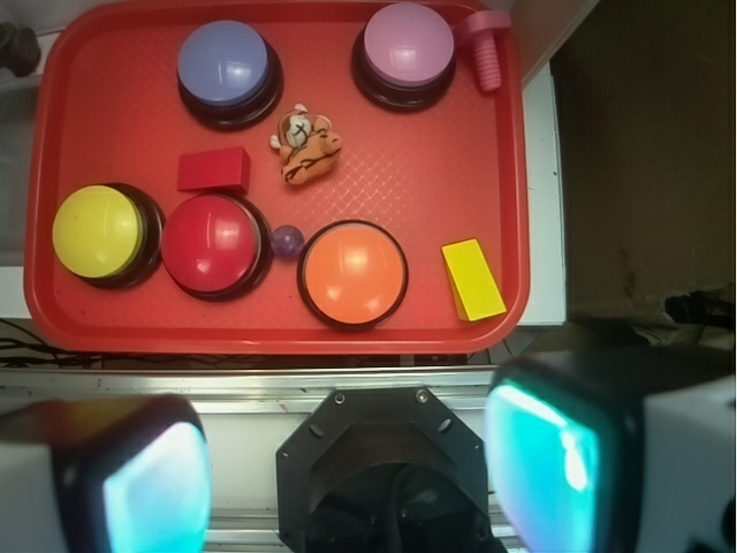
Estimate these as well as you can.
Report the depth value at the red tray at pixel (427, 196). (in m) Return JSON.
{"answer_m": 0.306}
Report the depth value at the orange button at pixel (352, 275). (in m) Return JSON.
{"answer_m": 0.269}
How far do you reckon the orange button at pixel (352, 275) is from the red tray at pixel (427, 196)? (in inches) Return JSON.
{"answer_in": 3.8}
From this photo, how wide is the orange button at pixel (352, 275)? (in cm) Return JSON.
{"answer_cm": 8.0}
